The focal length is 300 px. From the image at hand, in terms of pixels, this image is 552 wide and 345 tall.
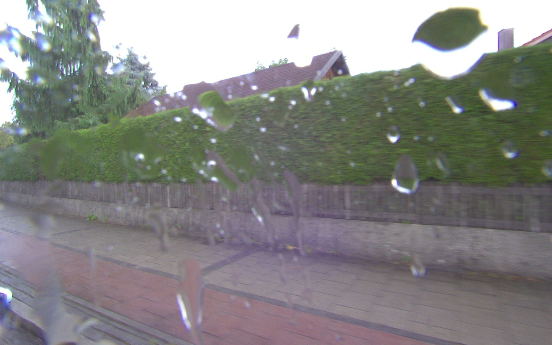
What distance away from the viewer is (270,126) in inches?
211

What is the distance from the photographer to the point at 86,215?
9.06 metres

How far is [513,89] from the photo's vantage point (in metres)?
3.43

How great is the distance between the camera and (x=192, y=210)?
6.44 meters

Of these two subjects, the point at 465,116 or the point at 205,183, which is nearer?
the point at 465,116

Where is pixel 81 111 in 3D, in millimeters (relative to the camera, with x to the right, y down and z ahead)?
(-8180, -2459, 12910)

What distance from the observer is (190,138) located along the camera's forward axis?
254 inches

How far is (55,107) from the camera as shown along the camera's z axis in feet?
44.6

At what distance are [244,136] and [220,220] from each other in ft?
5.47

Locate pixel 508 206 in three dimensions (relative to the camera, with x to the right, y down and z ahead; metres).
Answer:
(2.80, 0.39, 3.61)

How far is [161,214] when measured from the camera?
23.1 feet

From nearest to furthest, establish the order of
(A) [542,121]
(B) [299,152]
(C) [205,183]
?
(A) [542,121] < (B) [299,152] < (C) [205,183]

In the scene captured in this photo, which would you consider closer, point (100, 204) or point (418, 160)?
point (418, 160)

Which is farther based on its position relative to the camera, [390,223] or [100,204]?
[100,204]

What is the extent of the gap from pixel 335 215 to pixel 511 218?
224 centimetres

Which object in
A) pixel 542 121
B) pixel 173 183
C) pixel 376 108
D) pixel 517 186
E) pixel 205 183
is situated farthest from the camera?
pixel 173 183

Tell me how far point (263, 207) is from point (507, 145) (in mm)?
3646

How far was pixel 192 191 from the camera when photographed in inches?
256

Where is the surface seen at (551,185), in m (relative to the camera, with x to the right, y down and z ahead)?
(3.16, 0.14, 3.44)

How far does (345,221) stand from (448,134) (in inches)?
72.2

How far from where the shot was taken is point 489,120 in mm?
3597

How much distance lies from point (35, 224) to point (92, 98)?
697 cm

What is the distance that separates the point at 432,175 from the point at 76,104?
14088 mm
